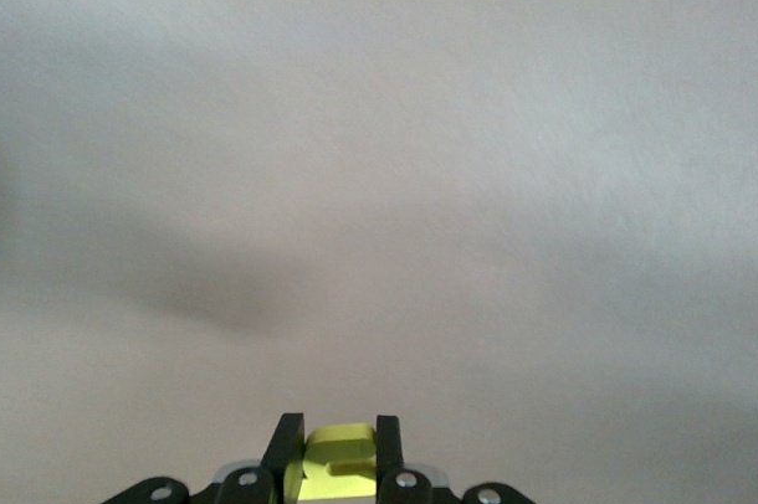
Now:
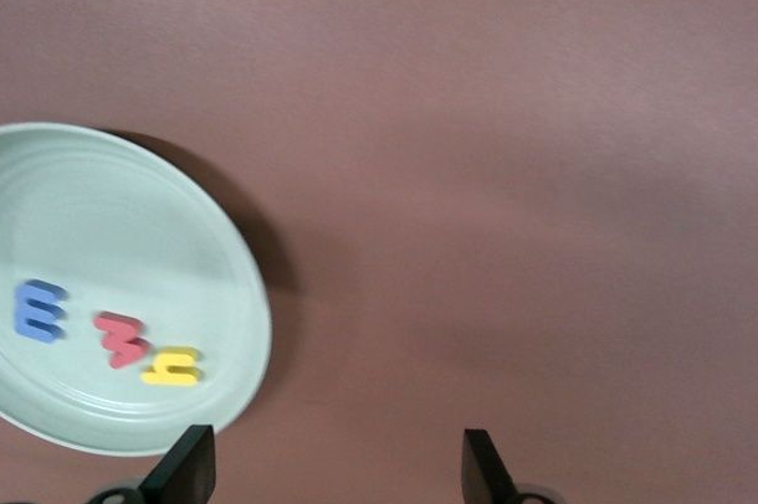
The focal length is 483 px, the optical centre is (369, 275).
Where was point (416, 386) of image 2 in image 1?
[84, 300]
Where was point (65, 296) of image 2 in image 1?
out of view
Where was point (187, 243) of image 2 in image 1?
out of view
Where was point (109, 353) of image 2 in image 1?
out of view
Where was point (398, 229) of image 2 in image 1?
[33, 98]
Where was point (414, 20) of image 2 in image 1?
out of view
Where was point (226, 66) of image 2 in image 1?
out of view
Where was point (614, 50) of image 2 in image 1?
out of view
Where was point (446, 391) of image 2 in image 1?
[120, 309]
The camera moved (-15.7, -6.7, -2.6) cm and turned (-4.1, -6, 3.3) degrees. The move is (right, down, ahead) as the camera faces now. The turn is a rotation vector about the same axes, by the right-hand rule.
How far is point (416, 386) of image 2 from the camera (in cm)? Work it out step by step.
Match in image 1: (84, 300)
Lens distortion: small
With the camera's turn undone = (84, 300) rotated by (4.1, 6, -3.3) degrees = (150, 279)
Shift in x = 150 - 416 = -266 px
Pixels from centre = 150 - 369 = -219 px
Depth = (focal length * move right - pixels from centre * move ahead) / shift = (483 * (-15.7) - (-219) * (-2.6)) / (-266) = (-7583.1 - 569.4) / (-266) = -8152.5 / (-266) = 30.6 cm
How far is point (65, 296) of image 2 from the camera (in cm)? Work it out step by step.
Match in image 1: out of view, so can't triangulate
Depth by eye ≈ 28.1 cm
